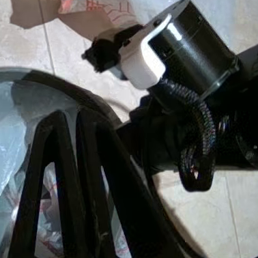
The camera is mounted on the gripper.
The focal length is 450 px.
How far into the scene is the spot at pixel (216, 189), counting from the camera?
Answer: Around 916mm.
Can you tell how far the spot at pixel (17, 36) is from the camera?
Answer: Its depth is about 737mm.
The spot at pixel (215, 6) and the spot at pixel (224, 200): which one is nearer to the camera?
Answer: That would be the spot at pixel (215, 6).
